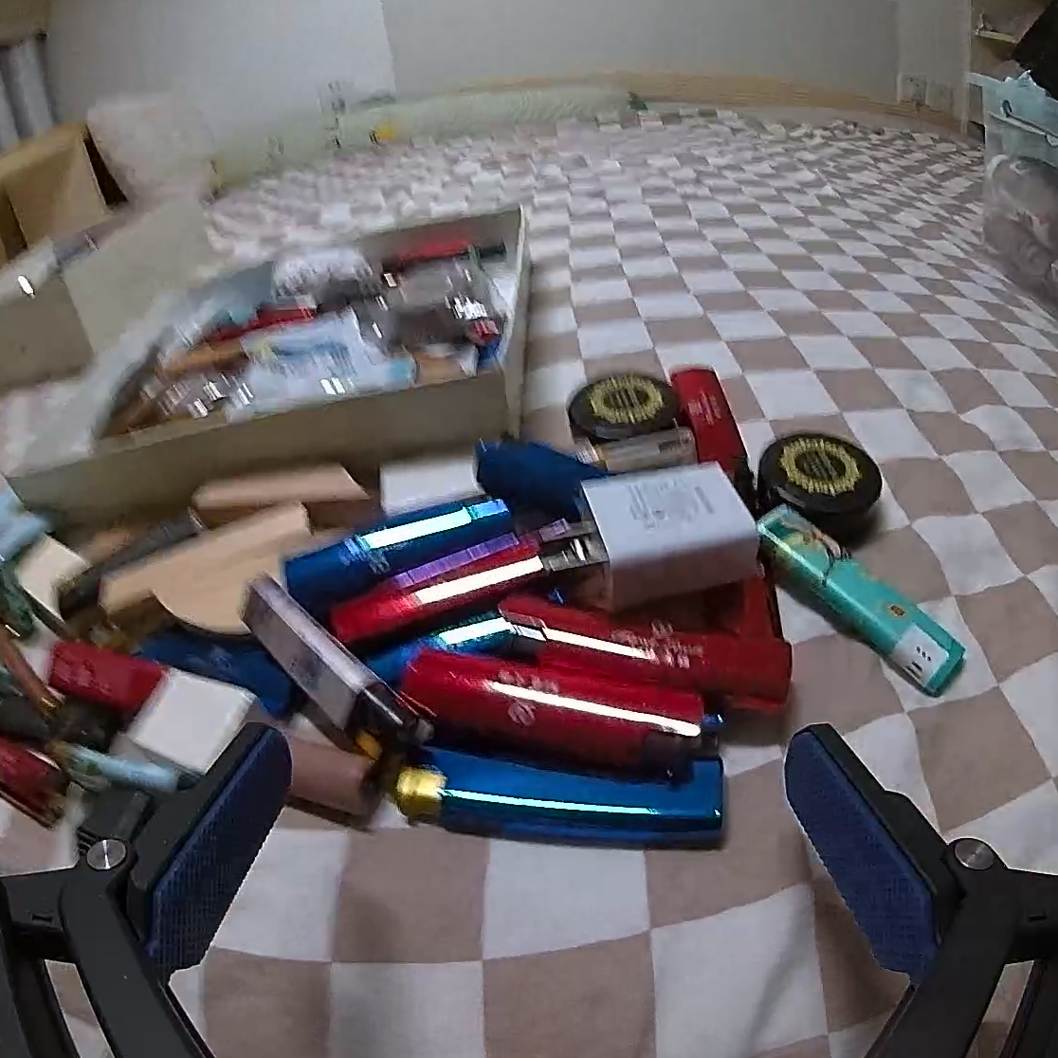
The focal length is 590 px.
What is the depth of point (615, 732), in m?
0.139
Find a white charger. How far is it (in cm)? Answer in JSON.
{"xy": [669, 536], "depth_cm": 16.1}
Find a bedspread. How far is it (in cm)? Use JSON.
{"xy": [963, 498], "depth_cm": 19.6}
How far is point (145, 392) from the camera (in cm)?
29.0
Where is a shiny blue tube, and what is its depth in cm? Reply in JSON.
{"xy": [565, 801], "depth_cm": 13.5}
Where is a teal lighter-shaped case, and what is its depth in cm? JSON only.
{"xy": [859, 602], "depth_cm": 16.1}
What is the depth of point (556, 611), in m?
0.164
